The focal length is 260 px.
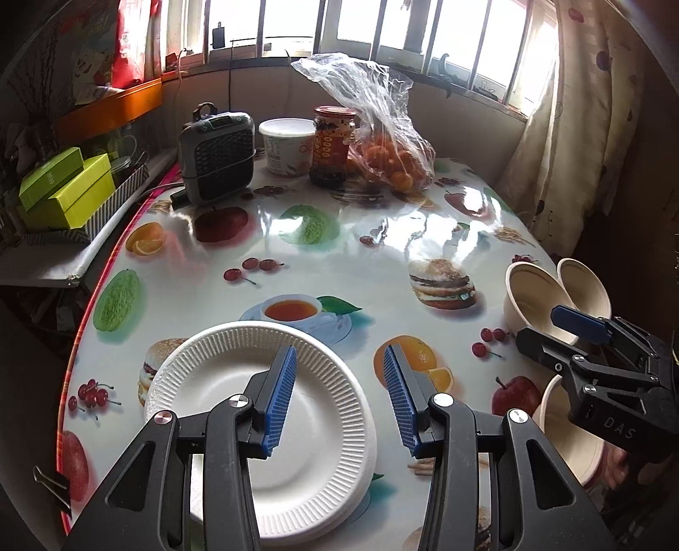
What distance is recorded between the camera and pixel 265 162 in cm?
46.8

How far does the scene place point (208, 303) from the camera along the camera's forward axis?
24.7 centimetres

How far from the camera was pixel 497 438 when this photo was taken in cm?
6.1

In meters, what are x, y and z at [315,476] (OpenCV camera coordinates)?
(-0.017, 0.139, 0.151)

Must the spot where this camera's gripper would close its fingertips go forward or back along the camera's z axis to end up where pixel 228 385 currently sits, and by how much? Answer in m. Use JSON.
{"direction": "forward", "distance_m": 0.051}

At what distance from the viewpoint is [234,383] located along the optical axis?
18.3cm

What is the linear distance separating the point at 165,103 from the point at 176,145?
0.131 meters

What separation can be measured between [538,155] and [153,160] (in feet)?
3.425

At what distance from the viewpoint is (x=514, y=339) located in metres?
0.260

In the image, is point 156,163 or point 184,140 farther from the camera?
point 156,163

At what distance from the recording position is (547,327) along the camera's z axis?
10.29 inches

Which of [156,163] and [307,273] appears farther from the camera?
[156,163]

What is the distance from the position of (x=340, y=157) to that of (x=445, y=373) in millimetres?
343

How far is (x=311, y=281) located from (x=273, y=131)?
274 millimetres

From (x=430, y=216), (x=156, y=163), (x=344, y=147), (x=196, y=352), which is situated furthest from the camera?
(x=156, y=163)

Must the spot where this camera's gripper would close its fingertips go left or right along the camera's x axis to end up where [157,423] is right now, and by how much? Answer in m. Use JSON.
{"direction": "left", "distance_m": 0.057}

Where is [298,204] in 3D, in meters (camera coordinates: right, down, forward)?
(-0.058, -0.120, 0.375)

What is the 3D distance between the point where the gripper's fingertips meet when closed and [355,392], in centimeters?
7.3

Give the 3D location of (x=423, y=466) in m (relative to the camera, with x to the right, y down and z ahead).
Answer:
(0.071, 0.150, 0.168)

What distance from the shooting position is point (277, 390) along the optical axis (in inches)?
3.46

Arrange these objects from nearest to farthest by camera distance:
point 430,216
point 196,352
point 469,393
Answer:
point 196,352
point 469,393
point 430,216

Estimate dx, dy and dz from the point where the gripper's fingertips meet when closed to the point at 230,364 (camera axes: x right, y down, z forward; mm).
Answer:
(-86, 29, 59)

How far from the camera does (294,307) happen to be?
0.258m

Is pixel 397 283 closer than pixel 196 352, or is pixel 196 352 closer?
pixel 196 352

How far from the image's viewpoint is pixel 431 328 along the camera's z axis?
26.0 cm

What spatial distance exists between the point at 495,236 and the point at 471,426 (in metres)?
0.428

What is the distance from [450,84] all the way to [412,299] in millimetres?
621
